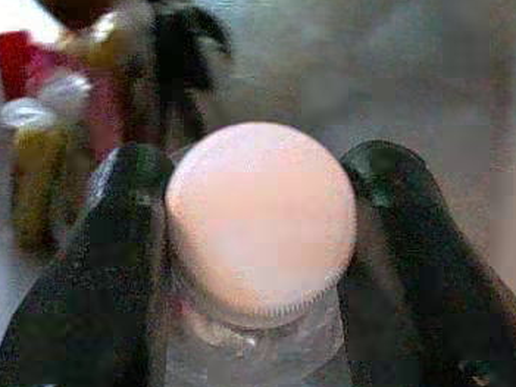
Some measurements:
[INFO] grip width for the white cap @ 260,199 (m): 0.025
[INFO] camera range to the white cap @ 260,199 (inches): 3.2
